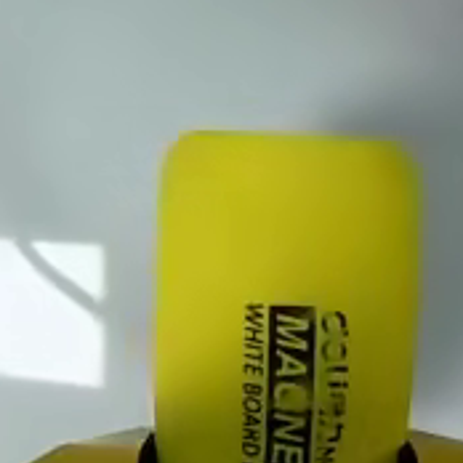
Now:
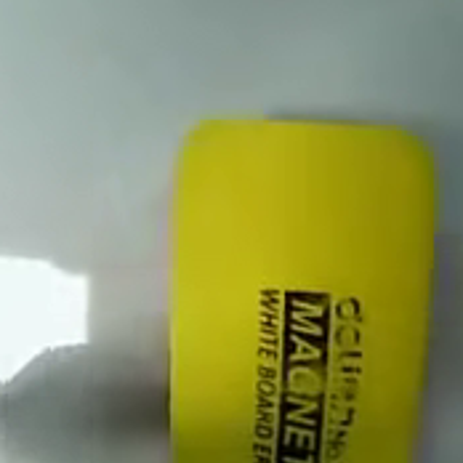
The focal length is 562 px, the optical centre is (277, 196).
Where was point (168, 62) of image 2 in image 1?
hidden
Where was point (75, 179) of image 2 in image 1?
hidden
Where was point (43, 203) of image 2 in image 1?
hidden
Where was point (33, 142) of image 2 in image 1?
hidden
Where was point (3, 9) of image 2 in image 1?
[151, 238]
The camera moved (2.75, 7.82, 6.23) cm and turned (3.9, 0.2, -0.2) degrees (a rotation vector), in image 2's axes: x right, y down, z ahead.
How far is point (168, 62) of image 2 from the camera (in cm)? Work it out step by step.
In image 1: hidden, so can't triangulate
Depth by eye ≈ 13.1 cm
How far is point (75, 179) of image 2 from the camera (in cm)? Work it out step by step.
In image 1: hidden, so can't triangulate
Depth by eye ≈ 12.9 cm
